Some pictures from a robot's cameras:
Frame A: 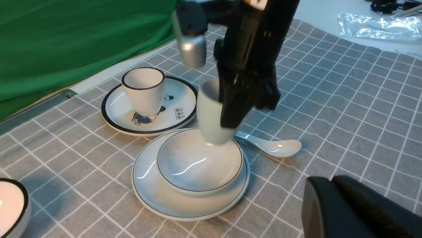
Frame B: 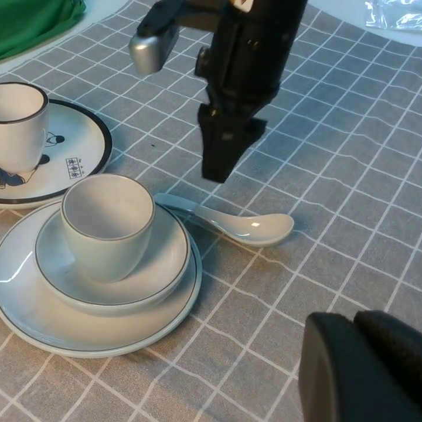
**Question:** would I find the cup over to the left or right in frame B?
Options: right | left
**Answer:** left

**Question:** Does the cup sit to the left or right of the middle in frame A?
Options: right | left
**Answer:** left

